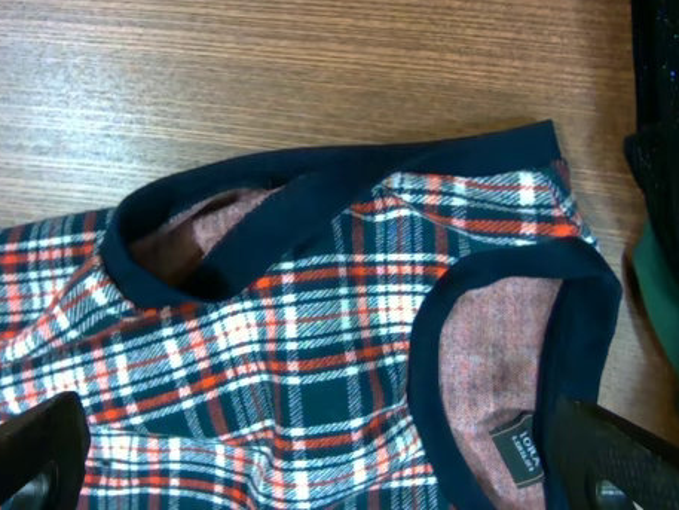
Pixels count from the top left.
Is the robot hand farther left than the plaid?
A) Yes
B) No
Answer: B
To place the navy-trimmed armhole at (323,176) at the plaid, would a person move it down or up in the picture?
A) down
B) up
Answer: A
